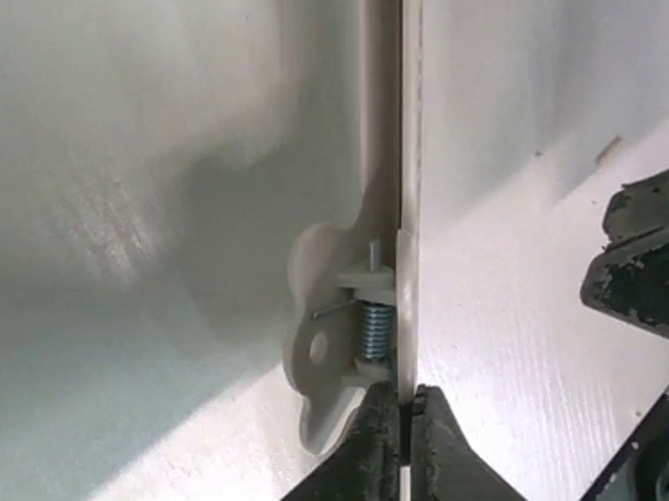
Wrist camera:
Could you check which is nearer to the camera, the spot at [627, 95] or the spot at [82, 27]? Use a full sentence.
In the comparison between the spot at [627, 95] and the spot at [82, 27], the closer to the camera is the spot at [82, 27].
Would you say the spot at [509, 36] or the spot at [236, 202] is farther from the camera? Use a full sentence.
Of the spot at [509, 36] and the spot at [236, 202], the more remote from the camera is the spot at [509, 36].
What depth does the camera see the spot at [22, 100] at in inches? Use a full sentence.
In camera coordinates, the spot at [22, 100] has a depth of 4.7 inches.
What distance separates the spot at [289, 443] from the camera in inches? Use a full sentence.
Along the camera's viewing axis, the spot at [289, 443] is 6.6 inches out.
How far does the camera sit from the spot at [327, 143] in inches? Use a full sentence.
Seen from the camera, the spot at [327, 143] lies at a depth of 6.3 inches.
